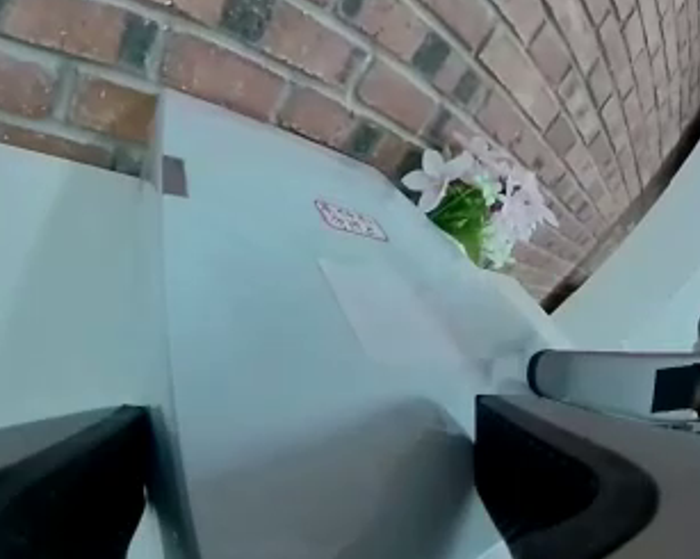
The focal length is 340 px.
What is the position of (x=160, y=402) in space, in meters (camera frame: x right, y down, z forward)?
(-0.041, 0.028, 0.068)

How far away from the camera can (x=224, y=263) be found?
0.322ft

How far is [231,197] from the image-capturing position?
4.63 inches

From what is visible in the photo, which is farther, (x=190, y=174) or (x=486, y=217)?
(x=486, y=217)

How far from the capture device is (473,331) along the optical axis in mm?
142

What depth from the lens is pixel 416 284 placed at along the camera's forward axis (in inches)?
5.61

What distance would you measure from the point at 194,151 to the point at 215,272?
2.46 inches

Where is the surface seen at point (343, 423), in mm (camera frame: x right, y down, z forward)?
(-1, 36, 85)

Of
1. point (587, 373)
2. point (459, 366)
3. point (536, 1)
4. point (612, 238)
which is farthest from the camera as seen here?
point (612, 238)

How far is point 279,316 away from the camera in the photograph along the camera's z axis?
0.098 meters

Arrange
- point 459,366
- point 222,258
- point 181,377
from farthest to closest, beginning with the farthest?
point 459,366, point 222,258, point 181,377

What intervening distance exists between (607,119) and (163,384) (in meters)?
0.823

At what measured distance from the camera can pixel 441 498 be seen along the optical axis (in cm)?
8.4

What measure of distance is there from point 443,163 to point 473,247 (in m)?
0.094

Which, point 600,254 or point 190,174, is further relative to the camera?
point 600,254

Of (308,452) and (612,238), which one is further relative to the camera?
(612,238)

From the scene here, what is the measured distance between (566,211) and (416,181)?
0.610m

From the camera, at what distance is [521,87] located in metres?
0.411

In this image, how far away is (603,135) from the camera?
607mm

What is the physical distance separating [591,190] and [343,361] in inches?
36.34

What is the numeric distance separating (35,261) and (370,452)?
21.3cm

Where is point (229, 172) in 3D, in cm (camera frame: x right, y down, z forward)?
(-4.8, -4.3, 12.7)

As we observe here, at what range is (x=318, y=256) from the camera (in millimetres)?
122
